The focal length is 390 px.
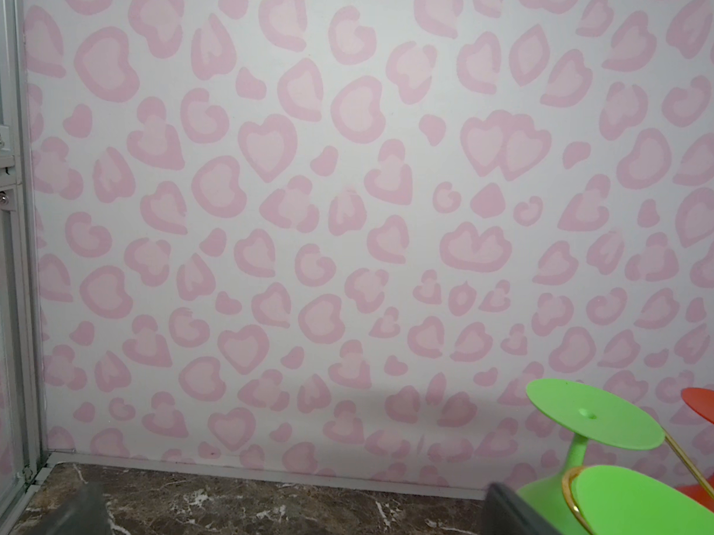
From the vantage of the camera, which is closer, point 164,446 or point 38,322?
point 38,322

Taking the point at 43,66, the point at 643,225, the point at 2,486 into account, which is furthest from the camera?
the point at 643,225

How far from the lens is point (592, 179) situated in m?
0.59

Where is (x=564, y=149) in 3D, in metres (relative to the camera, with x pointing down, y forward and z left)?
(-0.143, 0.573, -0.263)

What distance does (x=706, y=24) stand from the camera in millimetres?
567

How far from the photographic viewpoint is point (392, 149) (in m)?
0.52

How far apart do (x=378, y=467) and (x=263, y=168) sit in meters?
0.48

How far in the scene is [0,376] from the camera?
0.44 m

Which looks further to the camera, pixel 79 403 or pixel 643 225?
pixel 643 225

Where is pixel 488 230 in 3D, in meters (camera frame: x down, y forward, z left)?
(-0.047, 0.581, -0.175)

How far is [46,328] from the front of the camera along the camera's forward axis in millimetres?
477

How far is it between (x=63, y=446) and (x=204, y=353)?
0.27m

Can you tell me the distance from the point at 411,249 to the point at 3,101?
51.4 cm

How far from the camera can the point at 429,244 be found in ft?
1.86

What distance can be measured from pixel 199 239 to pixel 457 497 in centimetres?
54.9

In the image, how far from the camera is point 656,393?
71.5 centimetres

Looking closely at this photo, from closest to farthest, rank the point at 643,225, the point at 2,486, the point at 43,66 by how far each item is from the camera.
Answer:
1. the point at 43,66
2. the point at 2,486
3. the point at 643,225

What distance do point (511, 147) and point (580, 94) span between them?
0.10 metres

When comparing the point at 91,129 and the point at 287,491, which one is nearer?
the point at 91,129

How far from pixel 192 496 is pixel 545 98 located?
2.235 ft

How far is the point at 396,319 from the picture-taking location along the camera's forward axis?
0.59 meters

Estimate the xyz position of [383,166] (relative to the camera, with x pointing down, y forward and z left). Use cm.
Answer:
(-12.1, 52.6, -3.0)

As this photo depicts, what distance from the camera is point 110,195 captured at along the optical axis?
45.2 centimetres
